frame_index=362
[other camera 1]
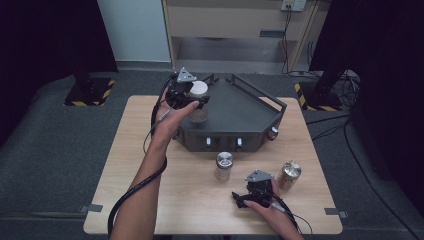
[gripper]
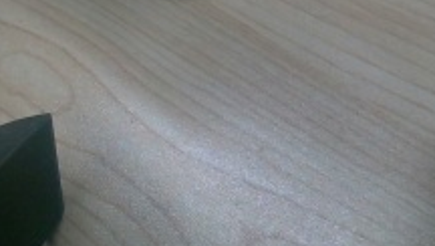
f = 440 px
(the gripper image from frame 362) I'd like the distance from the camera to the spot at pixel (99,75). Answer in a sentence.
That's 0.096 m.
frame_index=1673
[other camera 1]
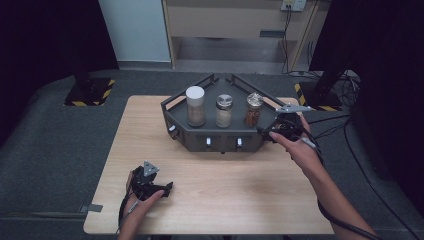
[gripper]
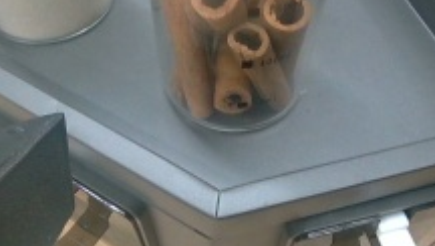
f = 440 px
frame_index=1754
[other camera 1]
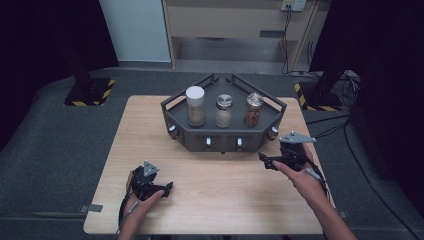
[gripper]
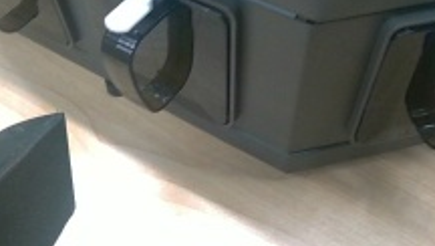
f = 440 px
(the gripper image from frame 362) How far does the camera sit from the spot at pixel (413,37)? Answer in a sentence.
That's 0.097 m.
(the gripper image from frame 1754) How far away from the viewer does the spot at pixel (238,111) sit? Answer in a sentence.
That's 0.197 m.
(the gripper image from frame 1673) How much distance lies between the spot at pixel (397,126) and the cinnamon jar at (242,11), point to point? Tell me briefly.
Just about 0.084 m.
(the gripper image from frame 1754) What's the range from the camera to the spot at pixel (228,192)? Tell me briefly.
About 0.212 m.
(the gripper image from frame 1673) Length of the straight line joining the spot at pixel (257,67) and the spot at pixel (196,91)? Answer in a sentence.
I'd say 0.025 m.
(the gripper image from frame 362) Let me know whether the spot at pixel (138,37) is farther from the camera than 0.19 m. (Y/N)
N
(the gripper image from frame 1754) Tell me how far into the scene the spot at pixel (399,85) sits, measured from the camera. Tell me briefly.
Depth: 0.166 m.
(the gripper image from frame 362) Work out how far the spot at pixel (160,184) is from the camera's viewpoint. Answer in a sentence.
The camera is 0.085 m from the spot at pixel (160,184).
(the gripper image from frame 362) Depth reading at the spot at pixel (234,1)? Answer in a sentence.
That's 0.103 m.
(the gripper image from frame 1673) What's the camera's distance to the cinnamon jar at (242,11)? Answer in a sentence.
It's about 0.116 m away.
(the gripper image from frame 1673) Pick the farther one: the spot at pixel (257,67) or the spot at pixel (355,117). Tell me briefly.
Looks like the spot at pixel (355,117).
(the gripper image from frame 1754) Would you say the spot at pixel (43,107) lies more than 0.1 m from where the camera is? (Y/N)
Y
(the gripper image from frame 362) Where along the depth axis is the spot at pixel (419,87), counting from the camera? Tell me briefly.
Somewhere near 0.091 m.
